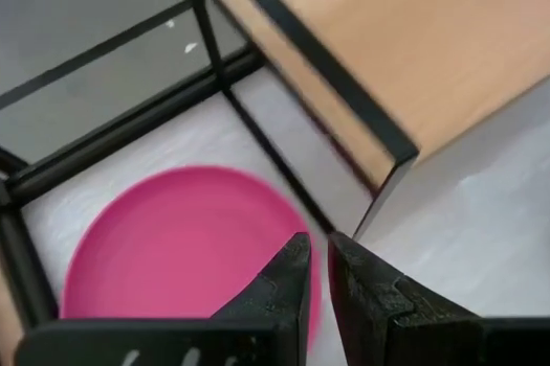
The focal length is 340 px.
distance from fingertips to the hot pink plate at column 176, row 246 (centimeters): 21.1
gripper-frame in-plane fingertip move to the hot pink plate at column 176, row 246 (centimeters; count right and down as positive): -10.7, 8.8
